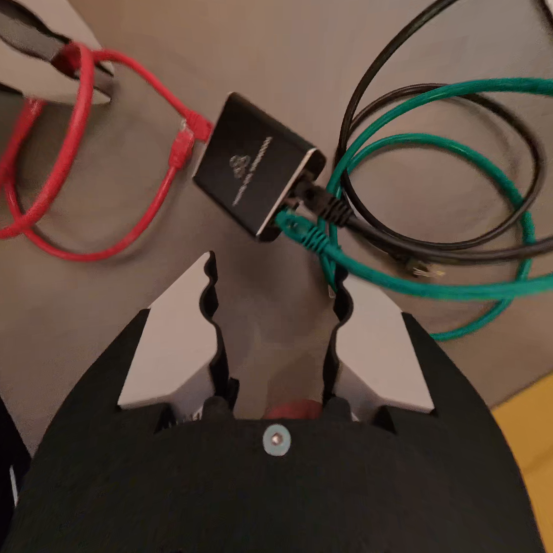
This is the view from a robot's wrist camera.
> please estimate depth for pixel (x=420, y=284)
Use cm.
The depth is 10.0 cm.
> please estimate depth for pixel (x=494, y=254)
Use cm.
The depth is 9.9 cm.
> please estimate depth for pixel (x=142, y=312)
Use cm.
The depth is 8.8 cm.
